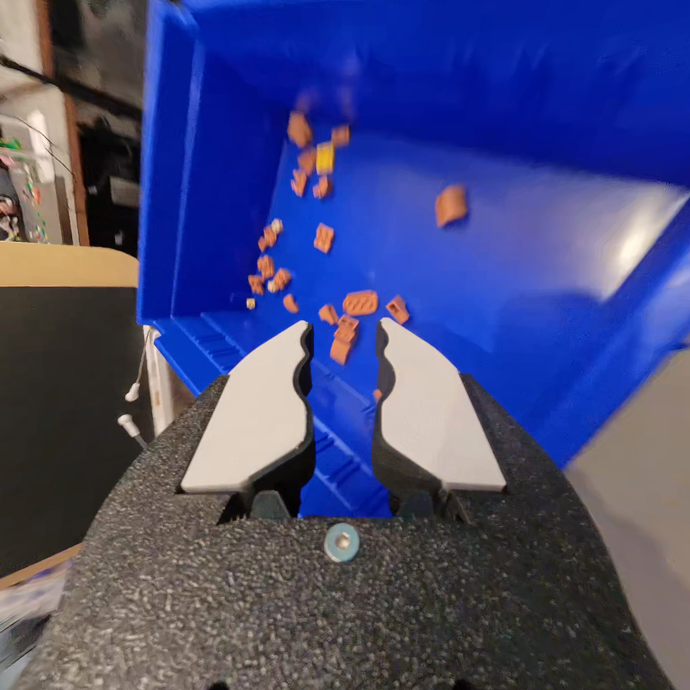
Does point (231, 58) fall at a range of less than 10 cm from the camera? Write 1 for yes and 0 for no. 0
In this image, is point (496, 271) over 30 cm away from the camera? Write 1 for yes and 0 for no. 0
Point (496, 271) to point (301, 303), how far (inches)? 6.3 in
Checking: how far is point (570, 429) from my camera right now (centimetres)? 11.5 cm
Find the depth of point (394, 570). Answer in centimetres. 4.6 cm
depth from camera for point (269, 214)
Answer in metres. 0.275 m
